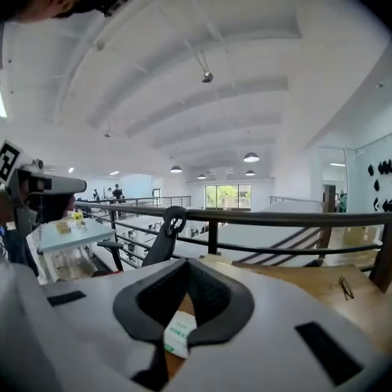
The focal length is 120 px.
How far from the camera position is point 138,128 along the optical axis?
3.684 meters

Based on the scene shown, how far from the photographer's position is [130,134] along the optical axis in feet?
13.034

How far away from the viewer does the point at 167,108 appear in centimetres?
297.3

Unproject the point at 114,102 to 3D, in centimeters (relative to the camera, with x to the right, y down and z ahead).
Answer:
(-209.2, -248.7, 214.8)

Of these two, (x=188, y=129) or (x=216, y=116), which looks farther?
(x=188, y=129)

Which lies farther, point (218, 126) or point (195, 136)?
point (195, 136)

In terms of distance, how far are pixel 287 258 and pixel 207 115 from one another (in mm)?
4207

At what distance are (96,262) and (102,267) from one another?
0.247 m

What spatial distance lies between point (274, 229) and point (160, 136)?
491.9cm

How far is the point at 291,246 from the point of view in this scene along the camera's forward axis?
1.577 meters

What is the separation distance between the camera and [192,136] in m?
4.430

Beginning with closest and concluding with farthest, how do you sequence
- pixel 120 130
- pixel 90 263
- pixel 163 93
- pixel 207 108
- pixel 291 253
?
pixel 291 253 → pixel 90 263 → pixel 163 93 → pixel 207 108 → pixel 120 130

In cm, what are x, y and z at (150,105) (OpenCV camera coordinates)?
(-127.6, -262.9, 271.2)

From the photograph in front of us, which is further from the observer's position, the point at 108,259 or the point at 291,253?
the point at 108,259

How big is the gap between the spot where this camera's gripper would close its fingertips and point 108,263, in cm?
205.0

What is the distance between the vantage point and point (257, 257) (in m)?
1.784

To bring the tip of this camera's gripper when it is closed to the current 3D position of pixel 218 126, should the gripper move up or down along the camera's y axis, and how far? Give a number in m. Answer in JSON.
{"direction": "up", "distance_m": 2.581}

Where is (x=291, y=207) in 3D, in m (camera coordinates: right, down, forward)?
(1.618, 0.190, 1.661)

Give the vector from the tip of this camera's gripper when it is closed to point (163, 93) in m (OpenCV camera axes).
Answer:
(-0.793, -2.710, 2.270)

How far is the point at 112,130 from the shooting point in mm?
3448

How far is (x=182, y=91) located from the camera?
93.24 inches

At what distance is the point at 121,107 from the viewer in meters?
2.484

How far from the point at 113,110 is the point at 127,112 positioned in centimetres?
46.1

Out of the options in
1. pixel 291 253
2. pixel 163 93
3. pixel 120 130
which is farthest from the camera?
pixel 120 130

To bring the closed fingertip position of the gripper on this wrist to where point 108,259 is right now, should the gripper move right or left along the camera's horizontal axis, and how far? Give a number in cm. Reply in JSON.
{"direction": "left", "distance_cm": 140.1}

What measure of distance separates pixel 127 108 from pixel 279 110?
14.985 ft

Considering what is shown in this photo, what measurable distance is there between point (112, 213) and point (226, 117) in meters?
4.043
